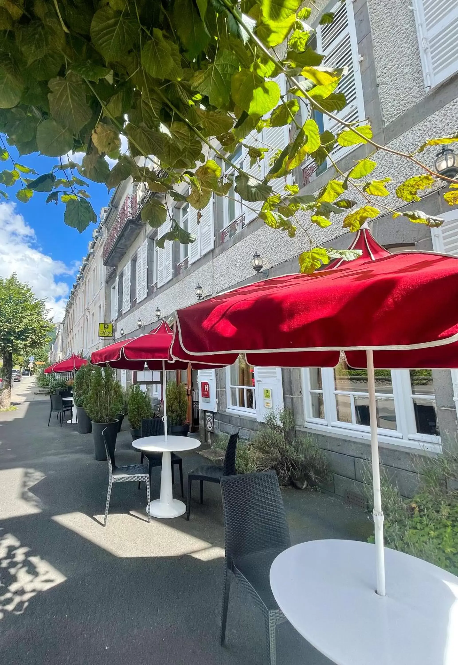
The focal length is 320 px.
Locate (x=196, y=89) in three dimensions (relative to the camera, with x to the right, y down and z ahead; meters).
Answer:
(-0.13, -0.95, 1.25)

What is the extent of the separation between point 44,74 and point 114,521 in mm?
4377

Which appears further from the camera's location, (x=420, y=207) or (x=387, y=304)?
(x=420, y=207)

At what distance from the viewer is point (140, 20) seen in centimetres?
134

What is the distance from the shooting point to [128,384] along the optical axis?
1457 cm

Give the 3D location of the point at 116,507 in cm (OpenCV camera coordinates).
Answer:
(-155, 240, 438)

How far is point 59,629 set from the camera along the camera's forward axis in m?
2.31

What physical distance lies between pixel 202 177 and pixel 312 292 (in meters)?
1.18

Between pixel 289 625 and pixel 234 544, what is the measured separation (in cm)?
75

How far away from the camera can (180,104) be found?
5.38ft

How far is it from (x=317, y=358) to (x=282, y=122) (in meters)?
1.61

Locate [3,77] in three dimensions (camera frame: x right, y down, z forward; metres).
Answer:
(-0.89, -1.01, 1.26)

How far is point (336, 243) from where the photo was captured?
180 inches

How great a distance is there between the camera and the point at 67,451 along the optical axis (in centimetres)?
760

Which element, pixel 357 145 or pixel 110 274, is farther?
pixel 110 274

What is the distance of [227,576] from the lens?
2215 millimetres

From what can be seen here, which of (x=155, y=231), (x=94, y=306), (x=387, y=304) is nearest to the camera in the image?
(x=387, y=304)

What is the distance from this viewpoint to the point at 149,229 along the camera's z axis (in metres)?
12.6

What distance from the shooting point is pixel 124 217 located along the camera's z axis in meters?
14.8

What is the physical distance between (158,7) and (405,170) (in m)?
3.43

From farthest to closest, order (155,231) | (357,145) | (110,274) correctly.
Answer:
(110,274)
(155,231)
(357,145)

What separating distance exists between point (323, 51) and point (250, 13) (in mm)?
5193

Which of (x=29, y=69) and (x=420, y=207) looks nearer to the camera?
(x=29, y=69)
